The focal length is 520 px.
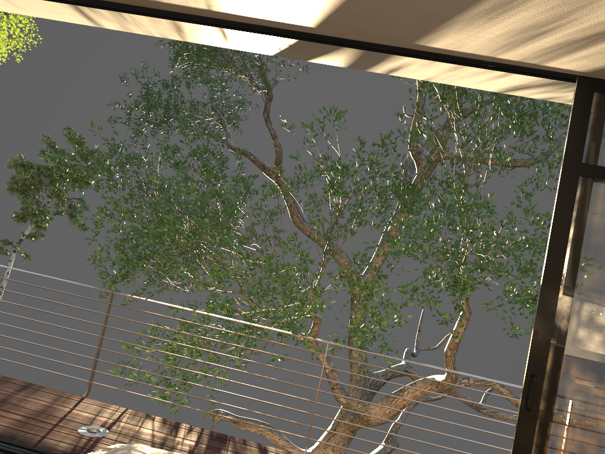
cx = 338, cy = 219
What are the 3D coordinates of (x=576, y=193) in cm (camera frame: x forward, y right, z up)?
(255, 116, 13)

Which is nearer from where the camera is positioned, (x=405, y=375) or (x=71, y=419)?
(x=71, y=419)

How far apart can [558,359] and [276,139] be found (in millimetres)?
8878

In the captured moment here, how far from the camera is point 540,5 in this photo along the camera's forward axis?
1.84 metres

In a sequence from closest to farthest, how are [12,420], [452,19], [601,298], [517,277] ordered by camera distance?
[452,19], [601,298], [12,420], [517,277]

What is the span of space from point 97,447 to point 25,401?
2.71 ft

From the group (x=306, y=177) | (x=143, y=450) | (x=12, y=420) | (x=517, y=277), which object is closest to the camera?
(x=143, y=450)

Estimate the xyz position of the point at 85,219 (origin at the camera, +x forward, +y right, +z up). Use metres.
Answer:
(8.55, -4.14, 0.00)

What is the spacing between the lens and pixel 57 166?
19.6 m

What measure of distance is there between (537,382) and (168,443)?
224 centimetres

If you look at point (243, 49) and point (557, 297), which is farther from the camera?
point (243, 49)

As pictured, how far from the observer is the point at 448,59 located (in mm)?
2743

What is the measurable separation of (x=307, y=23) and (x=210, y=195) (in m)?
4.99

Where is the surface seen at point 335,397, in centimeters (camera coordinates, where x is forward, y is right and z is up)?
(985, -6, -336)

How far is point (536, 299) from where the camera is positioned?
619cm

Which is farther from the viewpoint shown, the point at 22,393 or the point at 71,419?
the point at 22,393

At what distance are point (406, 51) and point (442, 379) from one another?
7.60 meters

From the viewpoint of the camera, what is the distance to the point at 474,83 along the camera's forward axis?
10.7 ft

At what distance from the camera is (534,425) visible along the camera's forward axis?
245 centimetres

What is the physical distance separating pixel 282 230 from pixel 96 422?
4709 millimetres

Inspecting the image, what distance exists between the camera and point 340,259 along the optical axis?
459 inches

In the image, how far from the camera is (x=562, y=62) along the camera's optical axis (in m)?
2.44

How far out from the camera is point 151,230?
7645 mm
